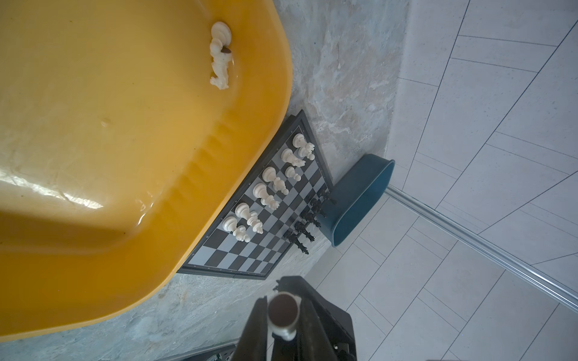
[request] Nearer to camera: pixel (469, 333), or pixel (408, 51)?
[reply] pixel (408, 51)
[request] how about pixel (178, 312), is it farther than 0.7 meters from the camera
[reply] no
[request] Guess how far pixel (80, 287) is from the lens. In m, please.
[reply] about 0.160 meters
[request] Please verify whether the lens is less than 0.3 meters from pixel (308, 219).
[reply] no
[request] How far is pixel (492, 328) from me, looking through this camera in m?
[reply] about 0.596 meters
